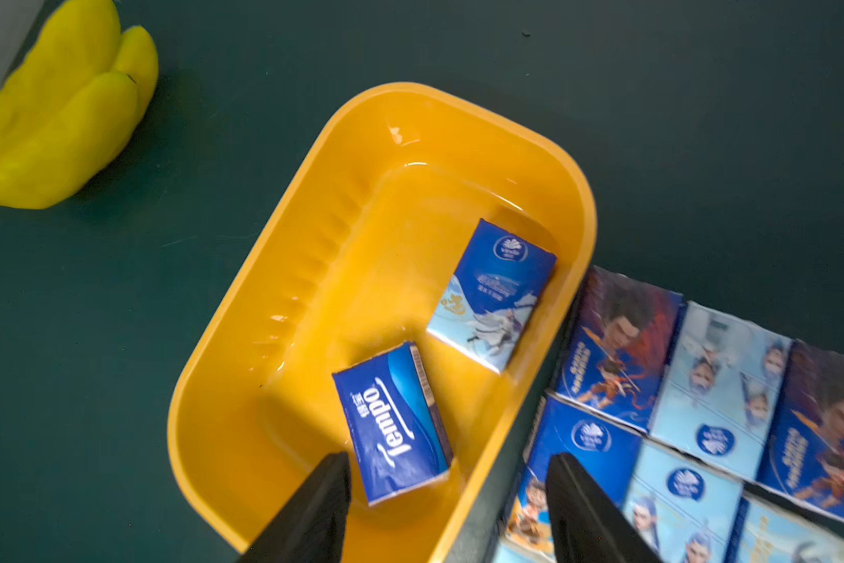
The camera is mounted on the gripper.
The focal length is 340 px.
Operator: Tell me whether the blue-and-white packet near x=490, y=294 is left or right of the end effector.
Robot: right
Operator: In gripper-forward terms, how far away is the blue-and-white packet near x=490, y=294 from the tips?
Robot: 12 cm
